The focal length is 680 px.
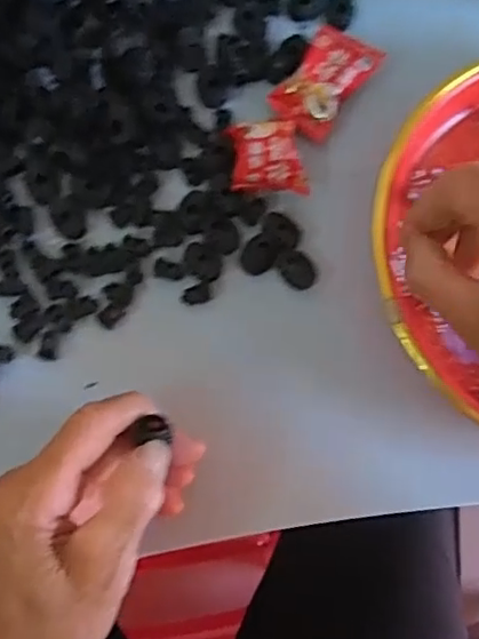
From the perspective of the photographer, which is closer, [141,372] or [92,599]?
[92,599]

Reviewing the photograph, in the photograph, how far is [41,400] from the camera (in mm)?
329

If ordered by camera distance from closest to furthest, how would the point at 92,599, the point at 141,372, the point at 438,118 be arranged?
the point at 92,599 < the point at 141,372 < the point at 438,118

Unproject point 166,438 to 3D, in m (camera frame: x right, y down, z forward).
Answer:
(-0.031, 0.051, 0.288)

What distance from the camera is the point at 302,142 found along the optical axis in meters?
0.38

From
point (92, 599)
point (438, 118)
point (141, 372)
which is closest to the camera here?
point (92, 599)

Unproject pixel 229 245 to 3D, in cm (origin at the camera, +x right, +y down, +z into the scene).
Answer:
(-0.6, -3.8, 35.5)

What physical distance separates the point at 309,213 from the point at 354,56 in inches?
3.56

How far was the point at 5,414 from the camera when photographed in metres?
0.33

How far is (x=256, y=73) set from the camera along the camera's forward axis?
0.37 m

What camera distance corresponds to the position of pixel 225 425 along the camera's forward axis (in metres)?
0.34

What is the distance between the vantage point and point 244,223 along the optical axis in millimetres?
365

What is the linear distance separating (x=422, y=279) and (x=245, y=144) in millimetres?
116

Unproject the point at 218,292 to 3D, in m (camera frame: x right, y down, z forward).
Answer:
(-0.011, -0.014, 0.352)

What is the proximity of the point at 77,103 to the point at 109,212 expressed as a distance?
2.19 inches

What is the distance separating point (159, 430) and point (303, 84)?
0.20 metres

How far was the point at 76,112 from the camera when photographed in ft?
1.13

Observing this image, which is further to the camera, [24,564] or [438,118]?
[438,118]

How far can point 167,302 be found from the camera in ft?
1.14

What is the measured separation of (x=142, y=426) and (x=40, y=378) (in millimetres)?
74

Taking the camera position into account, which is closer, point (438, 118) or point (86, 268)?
point (86, 268)

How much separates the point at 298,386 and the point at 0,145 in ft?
0.65

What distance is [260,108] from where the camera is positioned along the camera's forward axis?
37.4cm
